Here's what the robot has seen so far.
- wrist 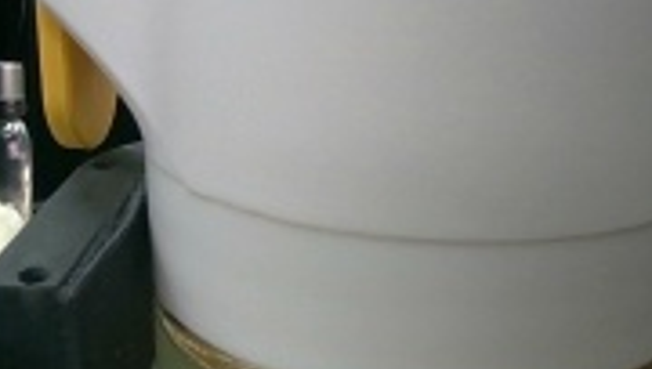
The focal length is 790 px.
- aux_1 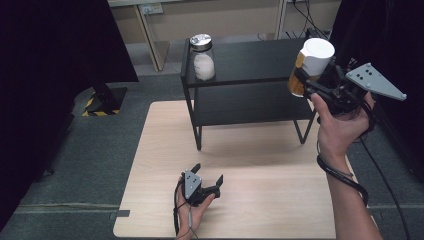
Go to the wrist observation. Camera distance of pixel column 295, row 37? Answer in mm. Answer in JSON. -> {"answer_mm": 57}
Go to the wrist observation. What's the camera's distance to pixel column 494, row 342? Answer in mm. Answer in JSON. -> {"answer_mm": 65}
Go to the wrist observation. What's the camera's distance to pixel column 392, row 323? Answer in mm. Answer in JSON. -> {"answer_mm": 65}
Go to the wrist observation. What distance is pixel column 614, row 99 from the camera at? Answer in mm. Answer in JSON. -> {"answer_mm": 60}
